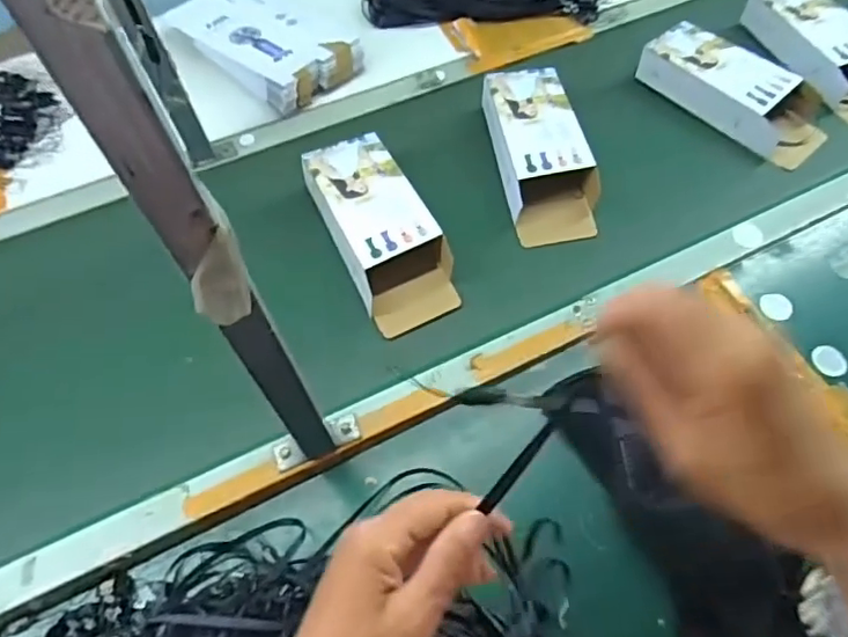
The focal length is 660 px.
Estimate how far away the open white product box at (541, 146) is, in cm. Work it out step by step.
Endpoints: (522, 69), (569, 242)
Physical size ≈ 22.7 cm
Size in pixels = √((569 - 522)² + (242 - 69)²) = 179 px
Distance = focal length · physical size / size in pixels = 660 · 22.7 / 179 = 83.7 cm
